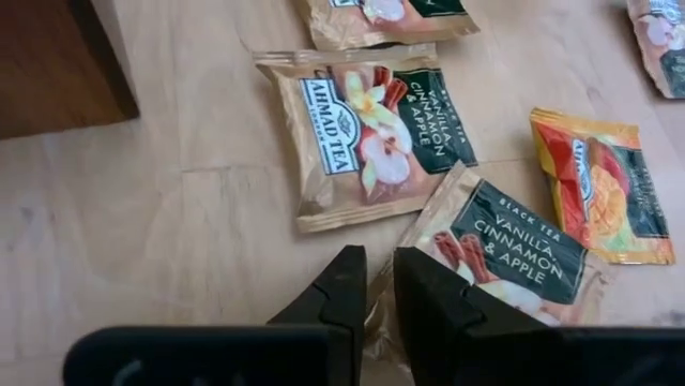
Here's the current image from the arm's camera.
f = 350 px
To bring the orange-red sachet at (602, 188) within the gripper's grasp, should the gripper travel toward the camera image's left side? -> No.
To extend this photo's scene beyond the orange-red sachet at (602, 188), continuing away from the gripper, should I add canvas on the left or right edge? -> Right.
